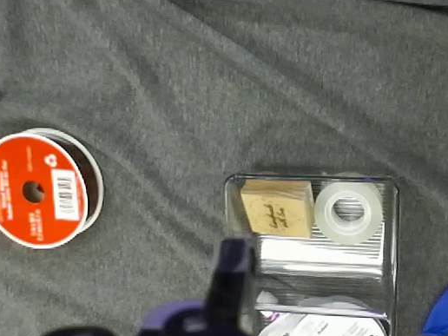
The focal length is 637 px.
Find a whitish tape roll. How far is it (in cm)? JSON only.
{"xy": [365, 228], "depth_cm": 50.6}
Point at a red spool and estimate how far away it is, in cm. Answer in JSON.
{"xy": [16, 197], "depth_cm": 53.9}
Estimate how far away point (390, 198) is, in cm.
50.5
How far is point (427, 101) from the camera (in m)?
0.487
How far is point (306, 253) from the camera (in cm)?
53.4
